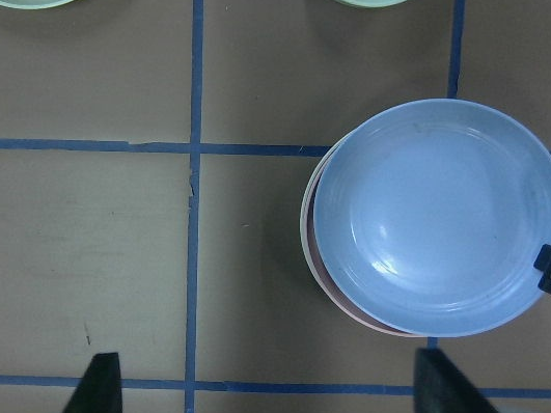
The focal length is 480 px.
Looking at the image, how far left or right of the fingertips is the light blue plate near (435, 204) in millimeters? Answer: Right: 178 millimeters.
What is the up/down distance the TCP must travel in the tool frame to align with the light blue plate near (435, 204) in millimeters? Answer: Up: 13 millimeters.
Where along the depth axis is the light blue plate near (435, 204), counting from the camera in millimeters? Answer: 440 millimeters.
